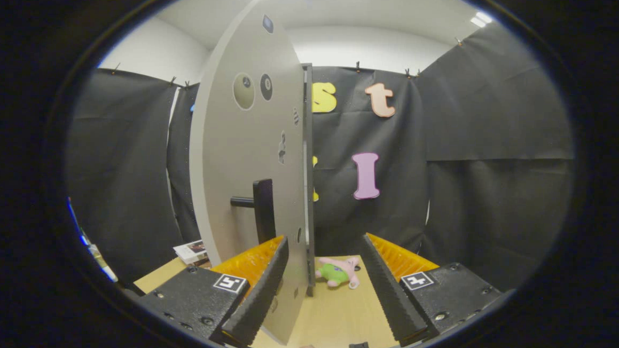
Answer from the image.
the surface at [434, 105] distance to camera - 28.9 inches.
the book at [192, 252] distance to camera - 24.6 inches.
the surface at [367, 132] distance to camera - 36.2 inches.
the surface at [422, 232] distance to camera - 34.3 inches.
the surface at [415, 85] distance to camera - 33.2 inches.
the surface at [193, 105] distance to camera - 37.7 inches.
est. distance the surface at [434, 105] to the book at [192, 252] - 64.4 inches.
